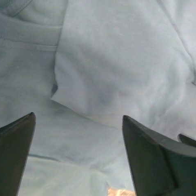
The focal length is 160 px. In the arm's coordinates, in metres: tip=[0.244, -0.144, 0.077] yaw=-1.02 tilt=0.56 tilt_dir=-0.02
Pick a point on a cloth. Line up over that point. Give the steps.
Cloth: pixel (77, 92)
Spot straight below the gripper: (64, 92)
Gap right in the picture: about 0.017 m
Gap up in the picture: about -0.001 m
Picture right, in the arm's axes = (cos(yaw), sin(yaw)) = (cos(-1.02), sin(-1.02)) = (0.523, -0.852)
Picture up, in the arm's axes = (-sin(yaw), cos(yaw)) = (0.852, 0.523)
Move = gap right * picture right + gap up * picture up = 0.017 * (0.523, -0.852) + (-0.001) * (0.852, 0.523) = (0.008, -0.015) m
Target = tip + move = (0.244, -0.144) + (0.008, -0.015) = (0.252, -0.159) m
Distance to move = sqrt(0.008^2 + (-0.015)^2) = 0.017 m
Lined up already (within 0.02 m)? 0.017 < 0.02, so yes
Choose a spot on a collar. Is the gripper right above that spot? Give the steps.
Collar: pixel (15, 34)
Spot straight below the gripper: (64, 92)
Gap right in the picture: about -0.048 m
Gap up in the picture: about 0.071 m
Picture right, in the arm's axes = (cos(yaw), sin(yaw)) = (cos(-1.02), sin(-1.02)) = (0.523, -0.852)
Picture up, in the arm's axes = (-sin(yaw), cos(yaw)) = (0.852, 0.523)
Move = gap right * picture right + gap up * picture up = -0.048 * (0.523, -0.852) + 0.071 * (0.852, 0.523) = (0.035, 0.078) m
Target = tip + move = (0.244, -0.144) + (0.035, 0.078) = (0.279, -0.066) m
Distance to move = sqrt(0.035^2 + 0.078^2) = 0.085 m
Lined up (within 0.02 m)? 0.085 >= 0.02, so no
